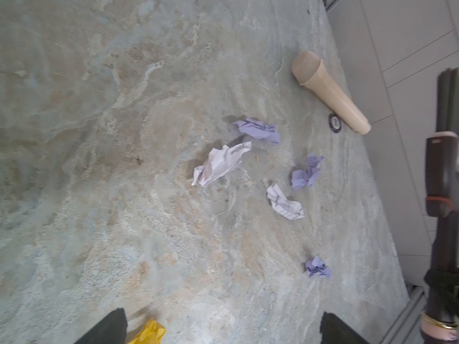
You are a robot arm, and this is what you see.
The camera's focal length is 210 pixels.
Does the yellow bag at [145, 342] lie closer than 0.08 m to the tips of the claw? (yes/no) No.
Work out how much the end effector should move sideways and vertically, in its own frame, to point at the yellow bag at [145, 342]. Left by 0.076 m, then down by 0.128 m.
